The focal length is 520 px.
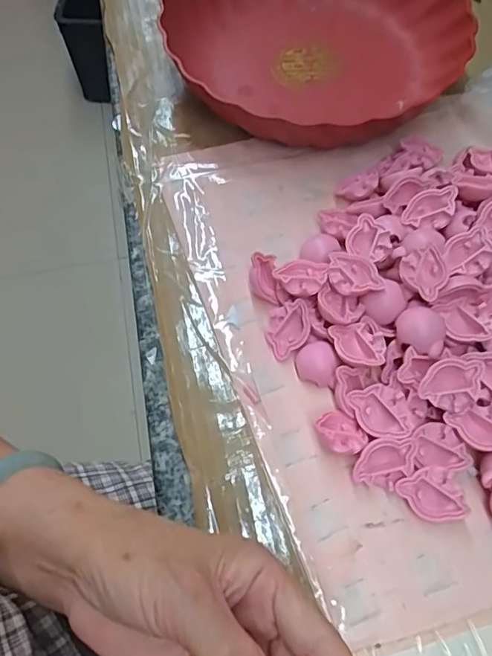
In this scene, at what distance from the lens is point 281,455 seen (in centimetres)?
30.2

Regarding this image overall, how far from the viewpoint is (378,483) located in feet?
0.96

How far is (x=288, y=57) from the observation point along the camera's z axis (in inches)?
18.21

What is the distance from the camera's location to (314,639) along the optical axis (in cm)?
20.5

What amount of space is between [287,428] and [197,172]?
0.21 m

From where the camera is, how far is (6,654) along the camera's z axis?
0.20m

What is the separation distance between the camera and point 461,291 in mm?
315

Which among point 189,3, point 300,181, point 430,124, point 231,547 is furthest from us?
point 189,3

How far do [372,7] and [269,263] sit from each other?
0.33 m

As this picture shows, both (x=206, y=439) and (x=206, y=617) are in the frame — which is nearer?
(x=206, y=617)

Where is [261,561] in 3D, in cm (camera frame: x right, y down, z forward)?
(0.7, 10.0, 22.2)

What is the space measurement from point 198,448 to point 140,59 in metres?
0.36

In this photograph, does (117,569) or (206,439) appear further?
(206,439)

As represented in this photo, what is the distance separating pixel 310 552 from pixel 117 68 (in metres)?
0.42

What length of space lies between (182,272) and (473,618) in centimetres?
26.4

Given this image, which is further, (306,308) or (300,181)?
(300,181)

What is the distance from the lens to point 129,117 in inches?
17.22

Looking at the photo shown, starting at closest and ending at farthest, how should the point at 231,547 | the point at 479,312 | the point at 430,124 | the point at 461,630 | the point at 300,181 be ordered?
the point at 231,547
the point at 461,630
the point at 479,312
the point at 300,181
the point at 430,124

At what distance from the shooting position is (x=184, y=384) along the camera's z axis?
324mm

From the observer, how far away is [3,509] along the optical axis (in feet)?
0.78

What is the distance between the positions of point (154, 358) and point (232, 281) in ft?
0.24

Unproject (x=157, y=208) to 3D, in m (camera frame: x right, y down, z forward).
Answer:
(-0.066, -0.089, 0.388)

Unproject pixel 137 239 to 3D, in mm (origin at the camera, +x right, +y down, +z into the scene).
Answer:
(-80, -65, 381)
